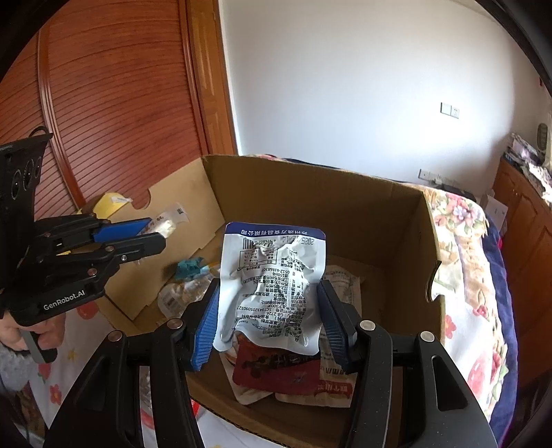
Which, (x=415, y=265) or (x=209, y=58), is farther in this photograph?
(x=209, y=58)

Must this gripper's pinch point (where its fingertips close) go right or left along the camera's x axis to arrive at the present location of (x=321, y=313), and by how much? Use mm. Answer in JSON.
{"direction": "right", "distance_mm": 26}

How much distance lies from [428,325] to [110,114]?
0.95 meters

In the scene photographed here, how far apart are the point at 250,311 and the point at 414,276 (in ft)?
0.46

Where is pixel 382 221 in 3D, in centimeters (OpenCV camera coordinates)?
(12.9, -0.8, 22.1)

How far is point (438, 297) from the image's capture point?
0.09 metres

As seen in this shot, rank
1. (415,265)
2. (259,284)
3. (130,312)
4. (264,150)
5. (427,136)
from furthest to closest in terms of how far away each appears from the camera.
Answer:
(264,150)
(427,136)
(130,312)
(415,265)
(259,284)

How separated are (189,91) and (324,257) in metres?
1.07

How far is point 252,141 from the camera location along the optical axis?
6.649 ft

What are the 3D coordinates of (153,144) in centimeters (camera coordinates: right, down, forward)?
(-50.2, -36.1, 76.3)

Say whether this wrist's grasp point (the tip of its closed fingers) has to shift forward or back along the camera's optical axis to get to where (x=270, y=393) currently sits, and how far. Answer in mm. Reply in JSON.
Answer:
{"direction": "forward", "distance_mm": 22}

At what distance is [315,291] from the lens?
0.368 ft

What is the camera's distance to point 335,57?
117.8cm

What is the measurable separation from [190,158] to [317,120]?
116.1 centimetres

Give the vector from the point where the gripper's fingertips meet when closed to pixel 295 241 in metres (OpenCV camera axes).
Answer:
(0.014, -0.029, 0.000)

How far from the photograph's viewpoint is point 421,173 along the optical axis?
55.18 inches

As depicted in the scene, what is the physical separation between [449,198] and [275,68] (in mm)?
1614

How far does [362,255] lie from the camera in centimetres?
26.2

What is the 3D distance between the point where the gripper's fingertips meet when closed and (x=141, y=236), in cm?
10.6

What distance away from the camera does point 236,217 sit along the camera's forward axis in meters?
0.34

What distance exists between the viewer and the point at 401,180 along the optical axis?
154.9 centimetres

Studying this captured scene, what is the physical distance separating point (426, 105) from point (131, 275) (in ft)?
6.12

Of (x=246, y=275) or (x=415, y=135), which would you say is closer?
(x=246, y=275)

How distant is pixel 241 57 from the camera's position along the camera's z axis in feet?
4.77

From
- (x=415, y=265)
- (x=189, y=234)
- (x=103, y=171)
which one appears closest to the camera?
(x=415, y=265)

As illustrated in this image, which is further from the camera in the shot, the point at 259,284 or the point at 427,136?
the point at 427,136

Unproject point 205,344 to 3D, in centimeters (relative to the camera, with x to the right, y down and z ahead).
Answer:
(-2.7, 4.8, 7.6)
